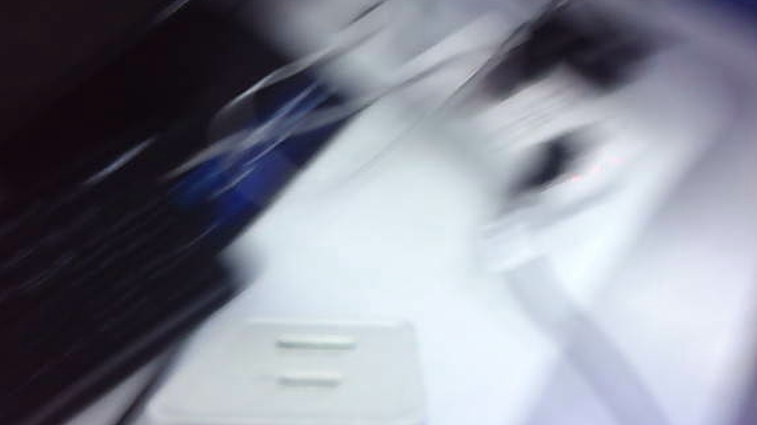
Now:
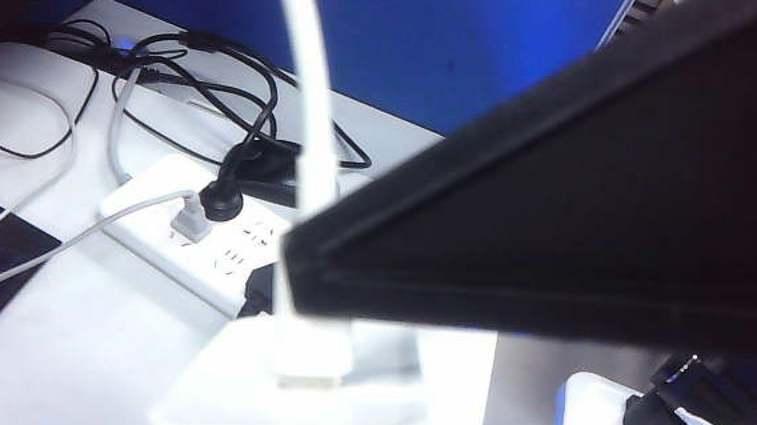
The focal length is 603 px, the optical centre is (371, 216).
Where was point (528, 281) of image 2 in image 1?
moved
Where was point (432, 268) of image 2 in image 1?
moved
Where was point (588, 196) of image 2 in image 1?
out of view
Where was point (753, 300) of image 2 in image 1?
out of view
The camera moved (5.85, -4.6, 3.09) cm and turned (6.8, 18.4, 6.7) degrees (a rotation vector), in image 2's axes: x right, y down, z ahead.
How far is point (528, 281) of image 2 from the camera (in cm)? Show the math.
In image 1: it moved, so can't triangulate
Depth ≈ 6.6 cm
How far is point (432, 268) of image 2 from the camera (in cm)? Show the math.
In image 1: it moved, so can't triangulate
Depth ≈ 6.9 cm
